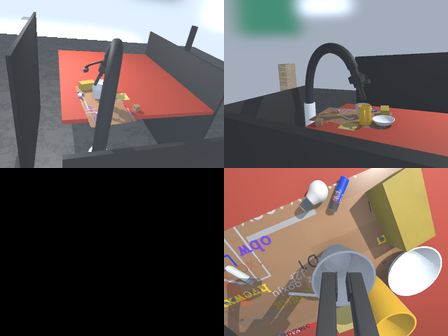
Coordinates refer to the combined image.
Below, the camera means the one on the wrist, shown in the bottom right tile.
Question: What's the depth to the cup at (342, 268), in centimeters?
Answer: 21.7 cm from the camera.

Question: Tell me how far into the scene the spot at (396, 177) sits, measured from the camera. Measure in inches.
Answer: 5.0 in or so.

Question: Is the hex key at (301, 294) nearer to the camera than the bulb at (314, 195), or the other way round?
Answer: The bulb.

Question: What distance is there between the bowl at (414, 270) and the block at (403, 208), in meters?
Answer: roughly 0.175 m

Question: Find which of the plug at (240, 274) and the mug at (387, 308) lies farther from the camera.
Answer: That's the plug.

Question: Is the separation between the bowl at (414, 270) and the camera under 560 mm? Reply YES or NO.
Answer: YES

